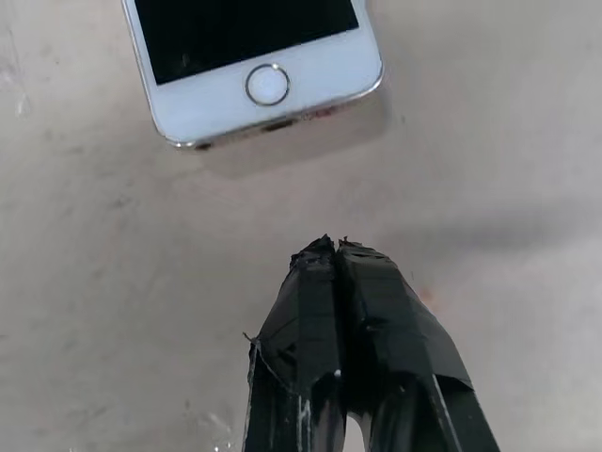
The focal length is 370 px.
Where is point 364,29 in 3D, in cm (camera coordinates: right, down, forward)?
(1.8, -5.2, 9.8)

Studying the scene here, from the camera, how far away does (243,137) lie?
11.3cm

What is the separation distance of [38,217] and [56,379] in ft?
0.16

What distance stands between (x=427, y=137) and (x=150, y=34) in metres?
0.09

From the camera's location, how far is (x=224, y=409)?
102 millimetres

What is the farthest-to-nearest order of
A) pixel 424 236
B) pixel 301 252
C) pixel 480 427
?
pixel 424 236 > pixel 301 252 > pixel 480 427

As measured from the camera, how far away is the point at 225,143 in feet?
0.37

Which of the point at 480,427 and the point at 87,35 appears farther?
the point at 87,35

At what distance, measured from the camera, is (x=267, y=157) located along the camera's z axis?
4.47 inches

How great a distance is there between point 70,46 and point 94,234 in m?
0.06

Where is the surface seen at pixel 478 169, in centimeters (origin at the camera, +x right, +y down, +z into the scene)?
(5.8, -1.8, 11.8)

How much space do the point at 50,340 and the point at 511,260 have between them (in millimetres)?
142

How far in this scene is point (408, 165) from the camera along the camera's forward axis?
0.12m

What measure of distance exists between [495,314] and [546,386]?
2.6 centimetres

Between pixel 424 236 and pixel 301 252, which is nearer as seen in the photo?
pixel 301 252

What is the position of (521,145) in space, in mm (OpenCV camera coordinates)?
(73, -26, 119)

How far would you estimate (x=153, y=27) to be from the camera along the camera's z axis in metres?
0.10

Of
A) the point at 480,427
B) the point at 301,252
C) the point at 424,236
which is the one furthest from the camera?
the point at 424,236

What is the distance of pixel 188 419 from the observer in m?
0.10

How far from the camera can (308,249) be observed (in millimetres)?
92

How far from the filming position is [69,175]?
11.2cm

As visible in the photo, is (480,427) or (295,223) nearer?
(480,427)

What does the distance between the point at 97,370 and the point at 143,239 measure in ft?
0.13
